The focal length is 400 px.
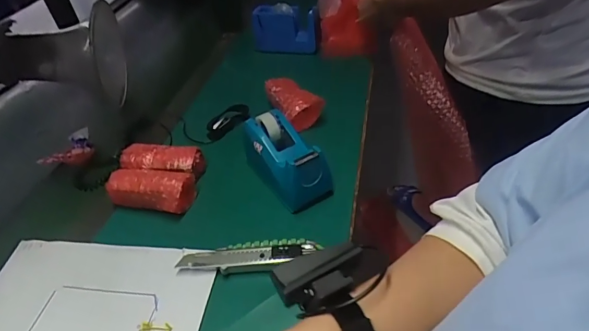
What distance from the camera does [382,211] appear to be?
1.366 metres

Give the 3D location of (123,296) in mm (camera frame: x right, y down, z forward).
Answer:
(-178, 137, 410)

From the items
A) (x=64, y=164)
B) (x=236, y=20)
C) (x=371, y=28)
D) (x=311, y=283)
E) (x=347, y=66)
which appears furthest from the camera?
(x=236, y=20)

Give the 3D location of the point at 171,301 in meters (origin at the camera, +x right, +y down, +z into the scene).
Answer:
(-0.125, 0.138, 0.401)

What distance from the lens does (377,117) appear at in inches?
32.26

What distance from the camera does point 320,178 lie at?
1.543 ft

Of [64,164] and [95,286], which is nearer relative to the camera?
[95,286]

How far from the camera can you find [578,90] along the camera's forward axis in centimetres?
58.8

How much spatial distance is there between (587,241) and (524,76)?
48.3 centimetres

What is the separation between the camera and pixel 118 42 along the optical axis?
2.379 feet

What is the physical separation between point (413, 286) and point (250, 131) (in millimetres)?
279

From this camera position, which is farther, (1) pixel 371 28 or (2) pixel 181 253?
(1) pixel 371 28

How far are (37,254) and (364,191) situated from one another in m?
1.073

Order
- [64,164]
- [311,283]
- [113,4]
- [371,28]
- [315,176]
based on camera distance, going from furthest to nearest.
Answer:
1. [113,4]
2. [371,28]
3. [64,164]
4. [315,176]
5. [311,283]

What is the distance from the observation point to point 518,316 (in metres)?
0.192

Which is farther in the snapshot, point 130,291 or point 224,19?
point 224,19

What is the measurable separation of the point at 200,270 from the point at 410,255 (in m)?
0.217

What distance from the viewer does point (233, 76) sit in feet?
3.254

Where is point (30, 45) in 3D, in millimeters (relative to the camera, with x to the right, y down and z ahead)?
(-429, -196, 653)

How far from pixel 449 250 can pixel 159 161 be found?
37.5cm

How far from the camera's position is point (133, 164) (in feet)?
1.740

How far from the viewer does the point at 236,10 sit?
996mm
